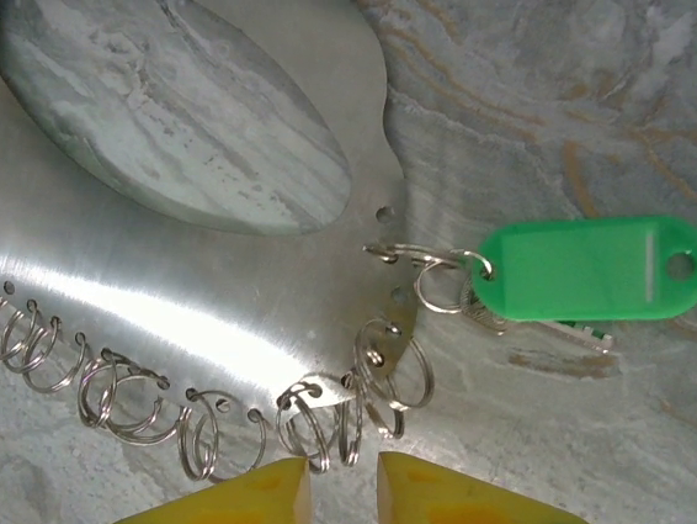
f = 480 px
Operator: what's the in-plane offset to the green-tagged key at <584, 271> from the tool tip's line
Roughly is fine. Tell me briefly.
Robot: 2 inches right and 1 inch up to line up with the green-tagged key at <584, 271>.
Operator: Along the viewing direction, how far away is the green-tagged key at <584, 271>? Roughly is fine. Tell me briefly.
Robot: About 4 inches.
